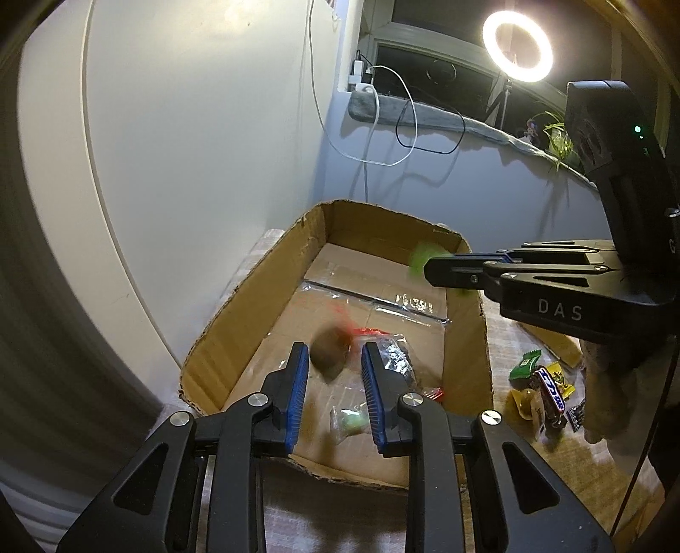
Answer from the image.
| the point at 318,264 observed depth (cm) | 28.6 |
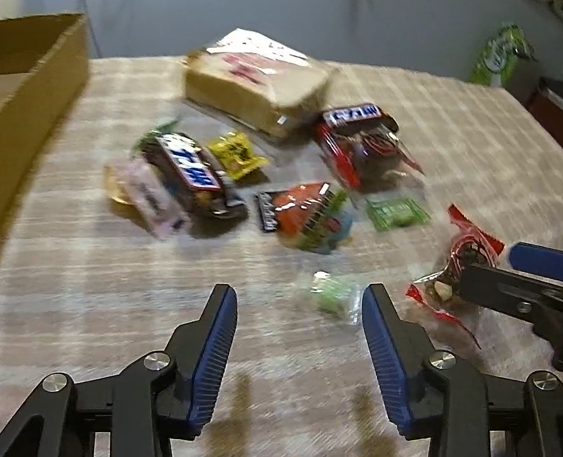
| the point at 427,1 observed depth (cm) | 68.5 |
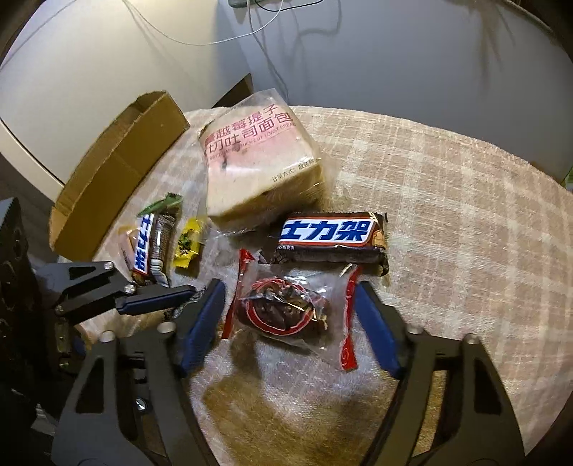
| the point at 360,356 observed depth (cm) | 10.2 |
